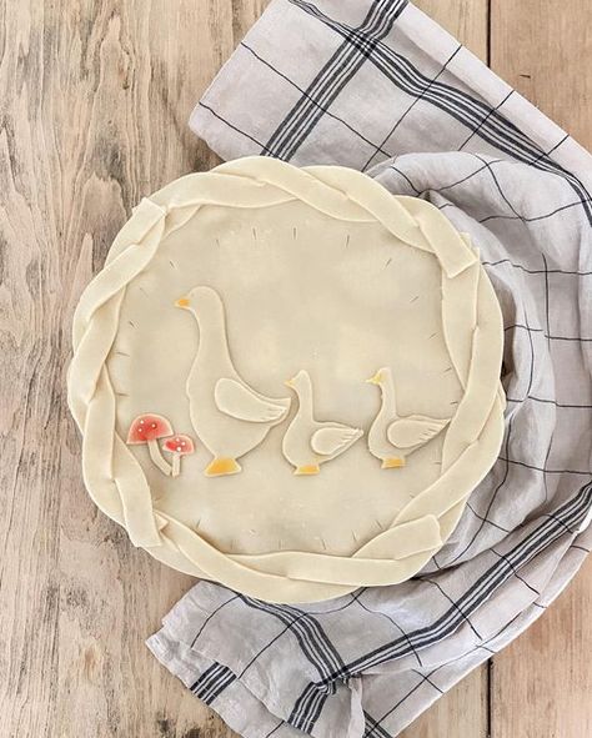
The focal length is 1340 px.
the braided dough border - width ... 25.7 cm
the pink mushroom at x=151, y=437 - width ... 2.6 cm
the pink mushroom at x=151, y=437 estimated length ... 3.9 cm
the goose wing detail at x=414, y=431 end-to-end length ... 3.8 cm
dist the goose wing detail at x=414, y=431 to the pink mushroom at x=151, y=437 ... 15.6 cm
